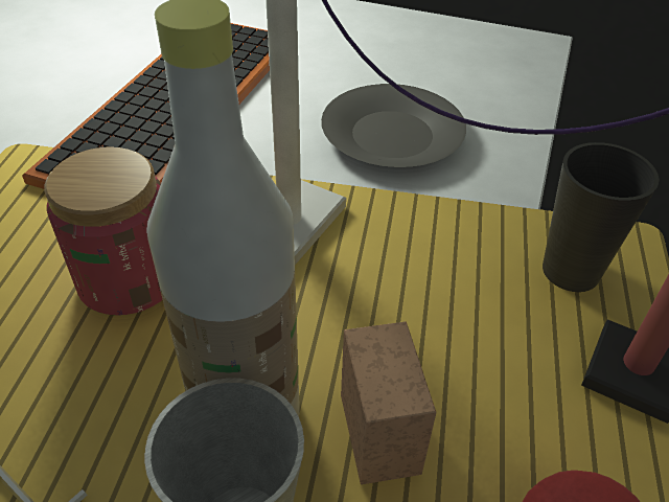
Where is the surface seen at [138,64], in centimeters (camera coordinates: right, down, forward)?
(-24.0, -22.9, 82.5)

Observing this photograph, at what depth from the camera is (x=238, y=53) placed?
81.3 centimetres

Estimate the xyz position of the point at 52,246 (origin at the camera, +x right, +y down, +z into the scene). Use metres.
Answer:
(-0.251, -0.004, 0.600)

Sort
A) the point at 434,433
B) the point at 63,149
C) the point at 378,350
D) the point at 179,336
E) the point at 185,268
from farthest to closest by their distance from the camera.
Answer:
1. the point at 63,149
2. the point at 434,433
3. the point at 378,350
4. the point at 179,336
5. the point at 185,268

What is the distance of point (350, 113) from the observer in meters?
0.74

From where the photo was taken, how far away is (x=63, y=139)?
689 mm

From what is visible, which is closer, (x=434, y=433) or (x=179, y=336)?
(x=179, y=336)

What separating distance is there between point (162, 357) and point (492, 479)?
0.26 meters

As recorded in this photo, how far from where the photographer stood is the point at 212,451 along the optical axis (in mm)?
409

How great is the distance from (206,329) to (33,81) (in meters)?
0.57

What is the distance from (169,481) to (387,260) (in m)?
0.29

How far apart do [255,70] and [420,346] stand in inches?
16.58

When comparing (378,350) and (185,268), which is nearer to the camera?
(185,268)

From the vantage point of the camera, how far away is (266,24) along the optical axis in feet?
2.97

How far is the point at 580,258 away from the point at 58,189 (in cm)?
40.3

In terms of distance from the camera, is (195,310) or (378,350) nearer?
(195,310)

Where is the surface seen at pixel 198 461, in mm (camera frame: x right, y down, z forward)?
(-82, 127, 404)

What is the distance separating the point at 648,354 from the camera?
0.48 metres

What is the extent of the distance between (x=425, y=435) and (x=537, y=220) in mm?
296

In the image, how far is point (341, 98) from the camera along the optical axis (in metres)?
0.75

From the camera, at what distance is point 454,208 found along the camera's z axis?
2.120 ft

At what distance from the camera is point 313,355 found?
1.712ft

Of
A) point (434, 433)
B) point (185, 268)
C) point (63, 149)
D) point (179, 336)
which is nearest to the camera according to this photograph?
point (185, 268)
